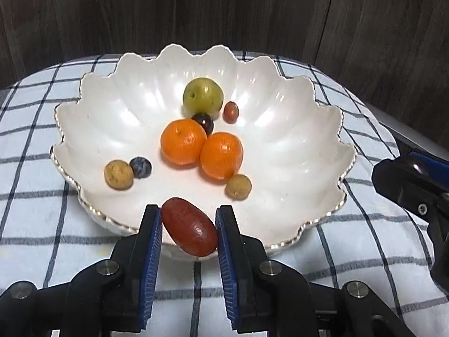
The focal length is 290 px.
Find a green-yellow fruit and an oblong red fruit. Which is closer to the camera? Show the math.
Green-yellow fruit: at (202, 97), depth ≈ 32.3 cm
Oblong red fruit: at (189, 226), depth ≈ 11.0 cm
Comparison: 11.0 < 32.3
Closer: oblong red fruit
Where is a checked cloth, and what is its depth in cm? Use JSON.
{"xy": [4, 244], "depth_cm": 21.3}
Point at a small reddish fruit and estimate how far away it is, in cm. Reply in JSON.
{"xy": [230, 112], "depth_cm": 34.4}
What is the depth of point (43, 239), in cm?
22.4
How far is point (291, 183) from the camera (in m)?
0.275
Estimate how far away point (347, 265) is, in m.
0.215
